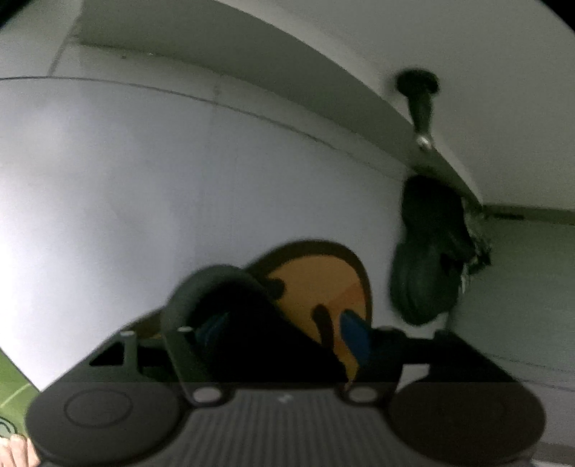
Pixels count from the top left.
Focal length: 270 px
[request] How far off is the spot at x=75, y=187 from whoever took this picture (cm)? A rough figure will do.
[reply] ~14 cm.
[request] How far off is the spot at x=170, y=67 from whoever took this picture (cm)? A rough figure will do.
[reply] ~16 cm.
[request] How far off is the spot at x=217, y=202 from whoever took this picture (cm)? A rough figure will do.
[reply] ~21 cm.
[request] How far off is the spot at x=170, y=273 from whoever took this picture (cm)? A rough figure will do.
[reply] ~19 cm.
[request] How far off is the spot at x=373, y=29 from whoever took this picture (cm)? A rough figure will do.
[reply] ~13 cm.
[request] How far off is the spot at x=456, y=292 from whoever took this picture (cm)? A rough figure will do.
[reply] ~44 cm.
